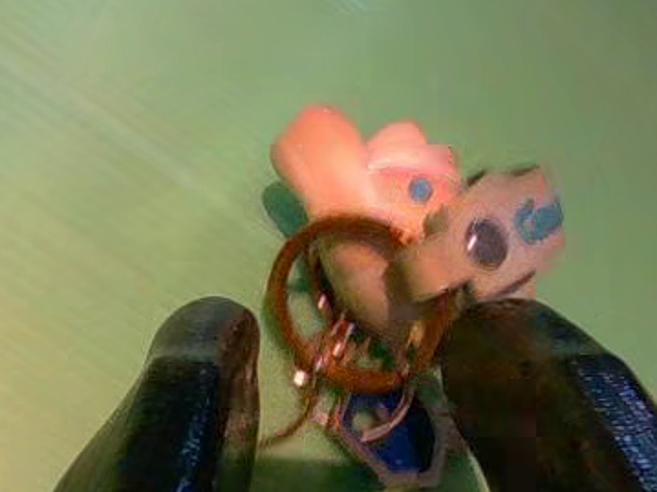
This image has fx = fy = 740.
If I drew a straight line from the spot at 323,229 to the keys at pixel 399,246, how long would it be, in cm? Reply in plain English.
=> The spot at 323,229 and the keys at pixel 399,246 are 1.2 cm apart.
Say how far the spot at 125,79 is from the spot at 86,134. Report lengths in cm. Reply in plain English.
=> A string stretched from the spot at 125,79 to the spot at 86,134 would measure 1.5 cm.
Can you measure the spot at 533,220 to the spot at 313,465, in cm? Reply in plain English.
=> The estimated distance from the spot at 313,465 to the spot at 533,220 is 4.9 cm.
Which of the keys at pixel 399,246 and the spot at 125,79 is the camera farther from? Reply in plain English.
=> Between the keys at pixel 399,246 and the spot at 125,79, the more distant from the lens is the spot at 125,79.
From this vantage point, how far off is the spot at 86,134, in cm? Reply in plain English.
=> The camera sees the spot at 86,134 at a depth of 12.0 cm.
Work out how far the spot at 326,130 is from the spot at 90,277. Report lengths in cm. Reply in plain English.
=> The spot at 326,130 and the spot at 90,277 sit about 4.3 cm from each other.
